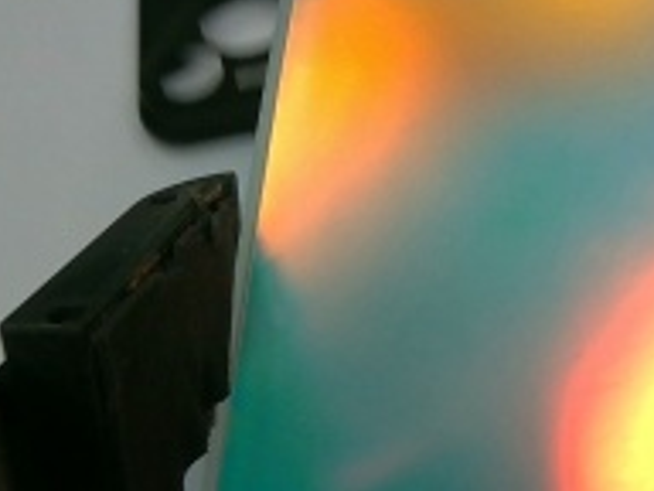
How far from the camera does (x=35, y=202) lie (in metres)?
0.213

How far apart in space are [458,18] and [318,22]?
2.1 cm

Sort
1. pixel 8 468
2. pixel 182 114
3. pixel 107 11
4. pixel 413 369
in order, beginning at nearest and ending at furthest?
pixel 8 468 < pixel 413 369 < pixel 182 114 < pixel 107 11

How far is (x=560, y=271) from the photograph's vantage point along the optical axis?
0.087 meters

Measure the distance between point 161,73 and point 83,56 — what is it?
0.037 meters

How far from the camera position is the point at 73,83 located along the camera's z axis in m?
0.232

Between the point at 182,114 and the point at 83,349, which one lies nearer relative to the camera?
the point at 83,349

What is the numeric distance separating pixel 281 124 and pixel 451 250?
30 millimetres

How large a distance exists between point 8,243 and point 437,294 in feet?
0.496

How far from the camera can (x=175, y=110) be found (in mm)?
206

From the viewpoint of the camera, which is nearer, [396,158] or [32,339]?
[32,339]

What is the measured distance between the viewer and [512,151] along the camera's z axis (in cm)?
9.3

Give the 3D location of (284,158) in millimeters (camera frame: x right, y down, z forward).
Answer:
(-5, -12, 101)

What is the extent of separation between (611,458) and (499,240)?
1.12 inches

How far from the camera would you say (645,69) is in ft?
0.298

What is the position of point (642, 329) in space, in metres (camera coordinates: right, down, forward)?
(0.037, 0.010, 0.083)

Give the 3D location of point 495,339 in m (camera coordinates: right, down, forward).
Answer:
(0.020, 0.011, 0.088)

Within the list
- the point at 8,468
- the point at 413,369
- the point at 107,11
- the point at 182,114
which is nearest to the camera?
the point at 8,468

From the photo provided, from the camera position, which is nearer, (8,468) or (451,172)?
(8,468)

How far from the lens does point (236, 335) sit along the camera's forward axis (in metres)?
0.097

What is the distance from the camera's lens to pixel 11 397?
7.3 cm

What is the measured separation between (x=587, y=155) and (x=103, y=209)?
14.9 cm

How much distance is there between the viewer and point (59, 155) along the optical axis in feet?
0.720
